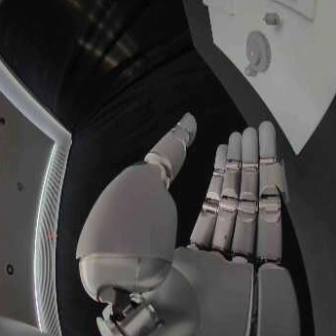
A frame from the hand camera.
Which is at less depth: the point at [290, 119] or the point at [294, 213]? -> the point at [290, 119]
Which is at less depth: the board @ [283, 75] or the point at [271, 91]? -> the board @ [283, 75]
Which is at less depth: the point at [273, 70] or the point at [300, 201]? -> the point at [273, 70]
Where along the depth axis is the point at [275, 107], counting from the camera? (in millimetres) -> 191mm
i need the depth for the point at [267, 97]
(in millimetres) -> 206mm
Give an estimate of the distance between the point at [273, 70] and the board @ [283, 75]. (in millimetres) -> 27mm
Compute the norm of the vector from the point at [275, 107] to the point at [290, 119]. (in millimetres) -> 44mm
